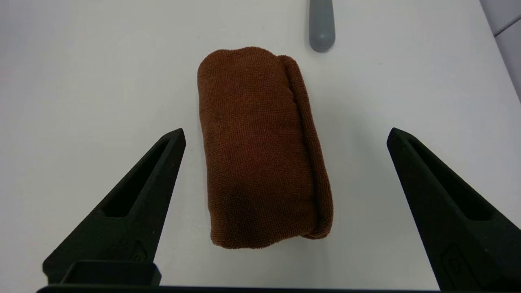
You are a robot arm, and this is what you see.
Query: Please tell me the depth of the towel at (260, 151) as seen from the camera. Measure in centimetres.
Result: 15.7 centimetres
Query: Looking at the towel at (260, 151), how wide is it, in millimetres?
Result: 74 millimetres
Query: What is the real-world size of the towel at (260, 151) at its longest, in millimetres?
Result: 129 millimetres
